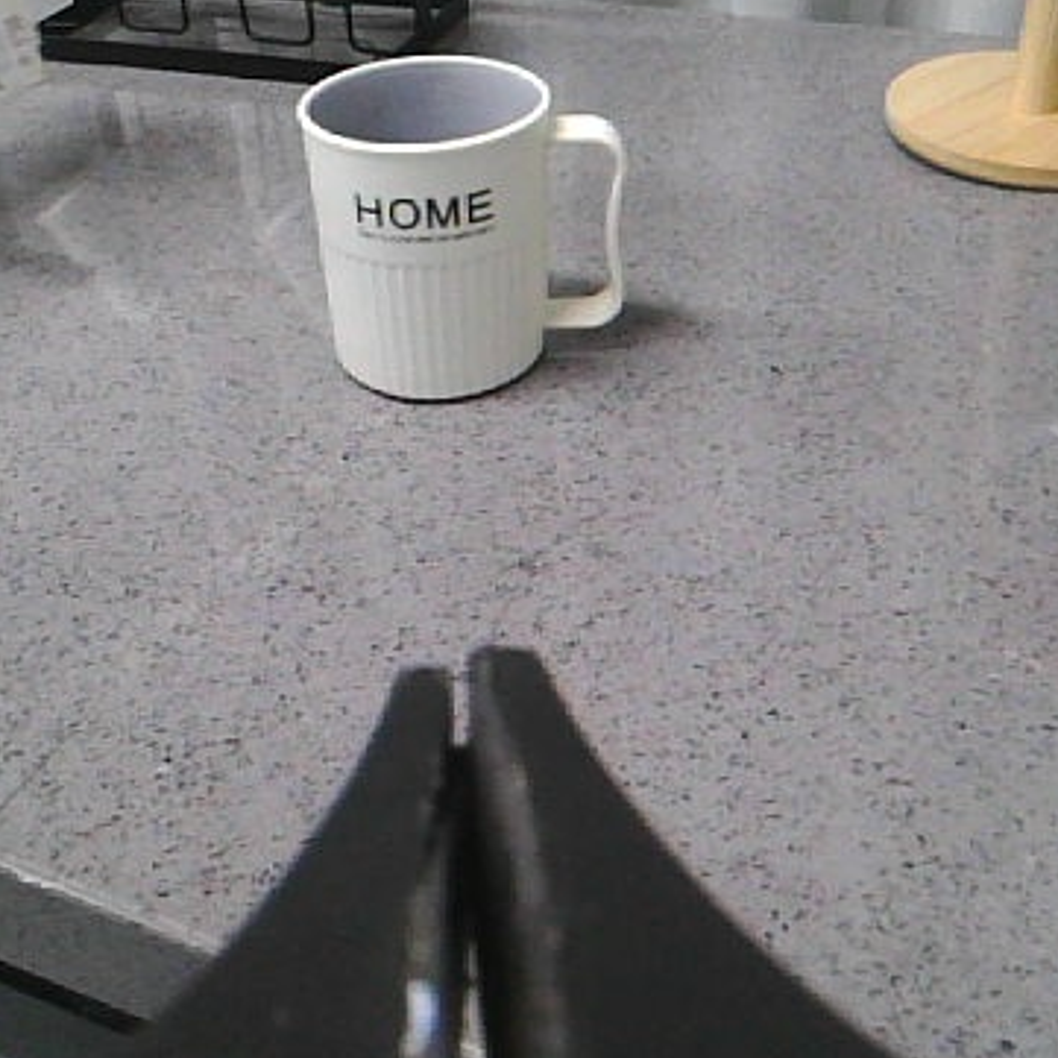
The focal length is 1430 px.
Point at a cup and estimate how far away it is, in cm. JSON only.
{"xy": [420, 256], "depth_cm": 43.8}
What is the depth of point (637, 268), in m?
0.55
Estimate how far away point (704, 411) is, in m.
0.46
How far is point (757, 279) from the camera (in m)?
0.53
